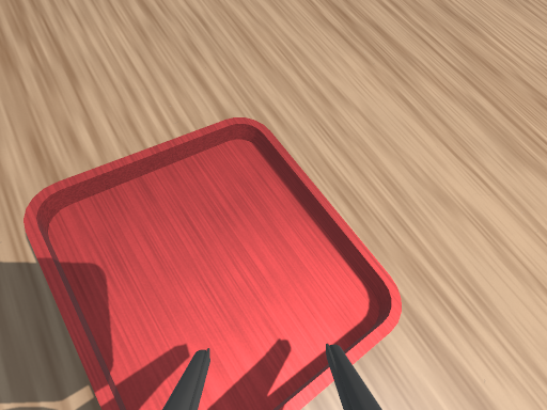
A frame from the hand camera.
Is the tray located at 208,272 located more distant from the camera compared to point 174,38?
no

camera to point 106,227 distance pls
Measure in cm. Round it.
16 centimetres

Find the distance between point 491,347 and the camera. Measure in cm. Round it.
17 centimetres

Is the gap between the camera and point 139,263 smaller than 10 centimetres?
no

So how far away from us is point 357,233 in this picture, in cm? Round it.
18 centimetres

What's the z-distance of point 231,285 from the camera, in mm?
156 millimetres

